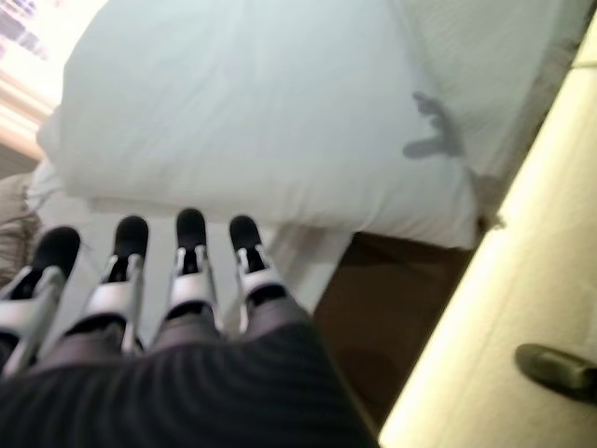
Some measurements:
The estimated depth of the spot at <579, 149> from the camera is 34.0 centimetres.
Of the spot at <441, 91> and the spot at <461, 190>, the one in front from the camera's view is the spot at <461, 190>.
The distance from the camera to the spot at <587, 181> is 33.3 centimetres.
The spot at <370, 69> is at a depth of 32.5 centimetres.
